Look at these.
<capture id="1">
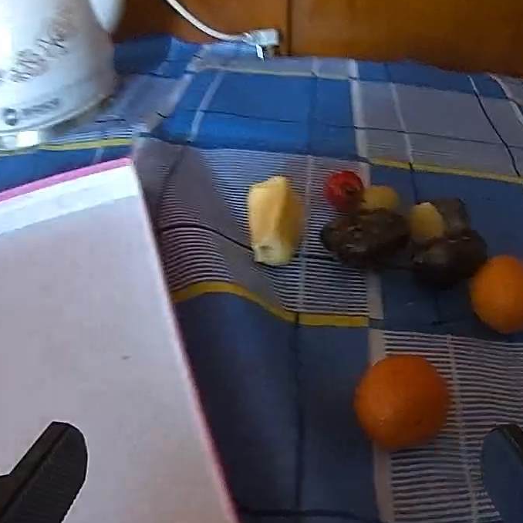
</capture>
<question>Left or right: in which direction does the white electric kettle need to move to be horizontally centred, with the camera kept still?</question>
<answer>Right.</answer>
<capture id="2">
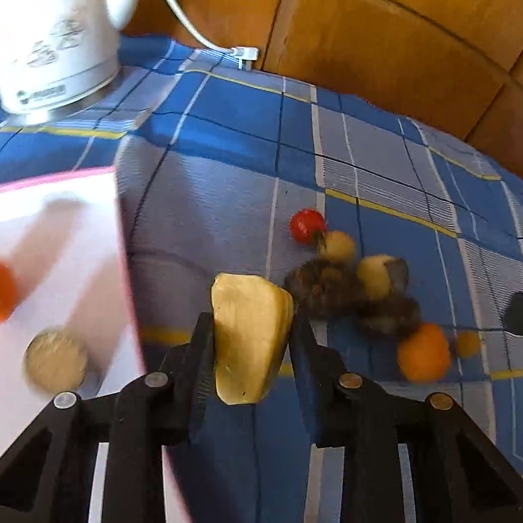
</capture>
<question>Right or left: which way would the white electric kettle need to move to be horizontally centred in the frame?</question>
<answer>Right.</answer>
